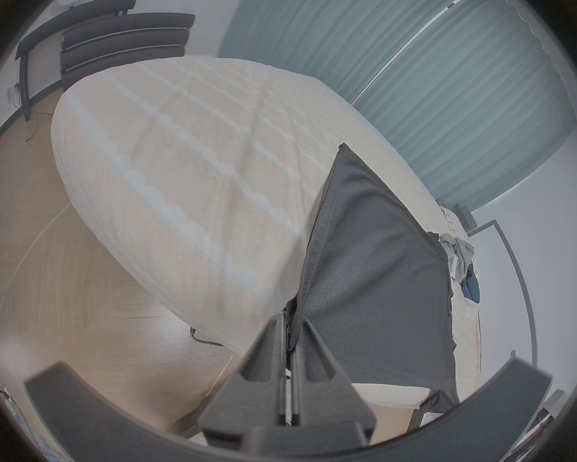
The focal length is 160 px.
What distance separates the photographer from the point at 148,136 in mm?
128

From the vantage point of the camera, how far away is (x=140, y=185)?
0.111 m

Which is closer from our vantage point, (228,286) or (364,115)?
(228,286)

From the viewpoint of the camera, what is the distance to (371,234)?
236 millimetres

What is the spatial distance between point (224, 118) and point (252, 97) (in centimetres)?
13.5

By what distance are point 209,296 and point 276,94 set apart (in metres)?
0.466

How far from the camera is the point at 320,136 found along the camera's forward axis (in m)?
0.335

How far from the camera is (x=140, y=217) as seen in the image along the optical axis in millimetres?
107

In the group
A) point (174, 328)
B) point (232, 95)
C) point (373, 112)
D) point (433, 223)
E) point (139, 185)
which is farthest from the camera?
point (373, 112)

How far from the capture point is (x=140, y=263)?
0.363 feet

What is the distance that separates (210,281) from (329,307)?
0.368 ft

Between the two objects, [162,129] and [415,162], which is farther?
[415,162]

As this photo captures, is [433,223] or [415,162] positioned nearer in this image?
[433,223]

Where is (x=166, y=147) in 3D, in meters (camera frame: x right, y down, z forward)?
(-0.128, -0.088, 0.136)

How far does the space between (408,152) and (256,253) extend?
1.819 m

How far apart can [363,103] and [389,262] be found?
5.298 feet

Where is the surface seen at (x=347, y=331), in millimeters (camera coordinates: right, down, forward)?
(60, 103, 147)

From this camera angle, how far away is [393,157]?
0.756m

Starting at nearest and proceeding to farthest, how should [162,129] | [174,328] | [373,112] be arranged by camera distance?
[162,129]
[174,328]
[373,112]

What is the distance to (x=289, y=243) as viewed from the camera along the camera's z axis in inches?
6.52

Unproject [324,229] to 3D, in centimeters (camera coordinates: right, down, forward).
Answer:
(4.2, -0.2, 18.9)

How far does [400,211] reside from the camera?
1.147 ft

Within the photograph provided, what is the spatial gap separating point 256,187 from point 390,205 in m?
0.303
